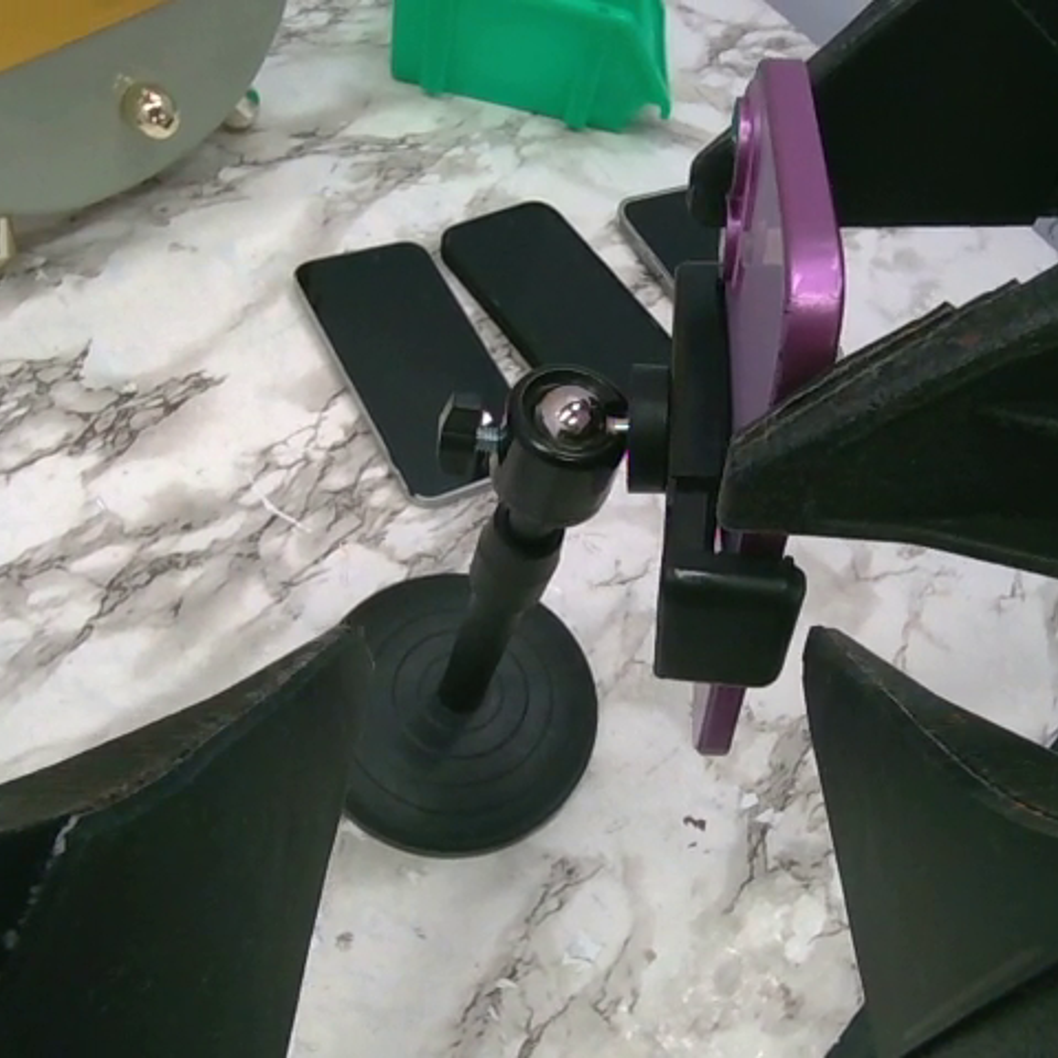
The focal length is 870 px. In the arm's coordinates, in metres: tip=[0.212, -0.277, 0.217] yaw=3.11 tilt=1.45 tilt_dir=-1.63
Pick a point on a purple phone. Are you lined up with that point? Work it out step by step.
Purple phone: pixel (781, 247)
Where the gripper would land, going straight down: (451, 884)
Offset right in the picture ≈ 0.009 m
Offset up in the picture ≈ 0.028 m
Picture right, in the arm's axes = (cos(yaw), sin(yaw)) = (cos(3.11), sin(3.11)) = (-1.000, 0.032)
Picture up, in the arm's axes = (-sin(yaw), cos(yaw)) = (-0.032, -1.000)
Move = offset right * picture right + offset up * picture up = 0.009 * (-1.000, 0.032) + 0.028 * (-0.032, -1.000) = (-0.010, -0.028) m
Goal = tip + move = (0.212, -0.277) + (-0.010, -0.028) = (0.202, -0.305) m
Distance to move = sqrt((-0.010)^2 + (-0.028)^2) = 0.030 m
Lined up (within 0.02 m)? 0.030 >= 0.02, so no
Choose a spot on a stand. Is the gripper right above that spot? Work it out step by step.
Stand: pixel (481, 706)
Where the gripper would land, going straight down: (451, 884)
Offset right in the picture ≈ 0.003 m
Offset up in the picture ≈ 0.061 m
Picture right, in the arm's axes = (cos(yaw), sin(yaw)) = (cos(3.11), sin(3.11)) = (-1.000, 0.032)
Picture up, in the arm's axes = (-sin(yaw), cos(yaw)) = (-0.032, -1.000)
Move = offset right * picture right + offset up * picture up = 0.003 * (-1.000, 0.032) + 0.061 * (-0.032, -1.000) = (-0.005, -0.061) m
Goal = tip + move = (0.212, -0.277) + (-0.005, -0.061) = (0.207, -0.338) m
Distance to move = sqrt((-0.005)^2 + (-0.061)^2) = 0.061 m
Lined up (within 0.02 m)? 0.061 >= 0.02, so no
